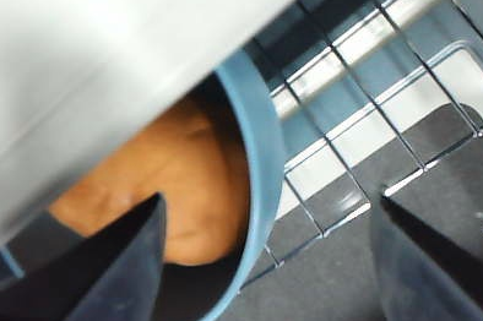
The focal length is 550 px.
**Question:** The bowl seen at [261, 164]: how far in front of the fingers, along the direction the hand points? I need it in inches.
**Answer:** Projected onto the approach axis, the distance from the fingertips to the bowl seen at [261, 164] comes to 0.8 in.

